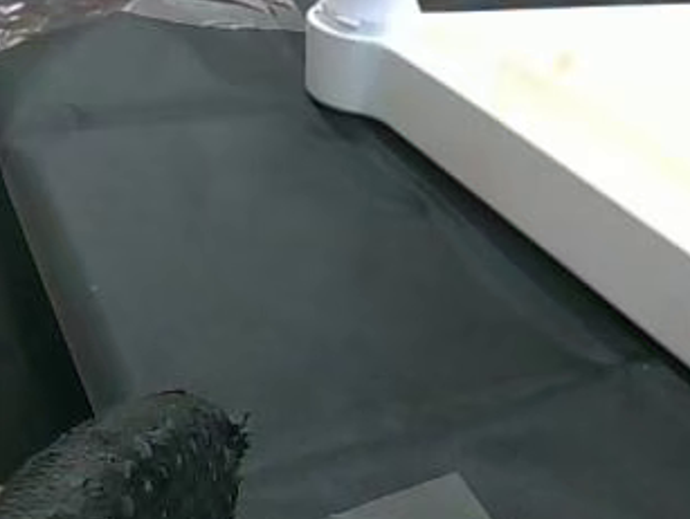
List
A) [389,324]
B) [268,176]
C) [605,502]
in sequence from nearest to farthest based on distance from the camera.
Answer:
1. [605,502]
2. [389,324]
3. [268,176]

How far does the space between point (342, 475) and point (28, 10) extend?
337mm

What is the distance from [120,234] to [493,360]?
0.413ft

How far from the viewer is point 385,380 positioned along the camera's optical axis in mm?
251

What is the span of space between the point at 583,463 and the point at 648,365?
5.4 cm

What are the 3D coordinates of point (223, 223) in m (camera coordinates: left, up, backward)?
(0.040, 0.011, -0.314)

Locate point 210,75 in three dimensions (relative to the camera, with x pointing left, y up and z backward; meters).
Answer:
(0.058, 0.080, -0.418)

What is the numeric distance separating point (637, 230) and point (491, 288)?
50 millimetres

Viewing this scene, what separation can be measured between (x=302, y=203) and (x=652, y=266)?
124 mm

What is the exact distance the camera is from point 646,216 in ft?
0.923

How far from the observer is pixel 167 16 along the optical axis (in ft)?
1.561

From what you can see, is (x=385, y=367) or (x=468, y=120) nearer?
(x=385, y=367)

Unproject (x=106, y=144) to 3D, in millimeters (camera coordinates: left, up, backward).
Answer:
(87, 41, -355)

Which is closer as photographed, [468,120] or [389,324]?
[389,324]

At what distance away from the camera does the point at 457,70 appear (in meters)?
0.389

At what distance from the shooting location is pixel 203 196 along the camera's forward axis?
0.329 metres

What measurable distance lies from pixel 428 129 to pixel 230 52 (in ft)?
0.399

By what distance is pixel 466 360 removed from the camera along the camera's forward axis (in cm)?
26.3

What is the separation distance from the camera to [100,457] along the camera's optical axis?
7.9 cm

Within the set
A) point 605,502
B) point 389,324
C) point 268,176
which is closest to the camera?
point 605,502

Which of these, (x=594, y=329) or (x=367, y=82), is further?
(x=367, y=82)

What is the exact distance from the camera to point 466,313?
28.3cm

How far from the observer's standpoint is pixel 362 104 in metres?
0.401
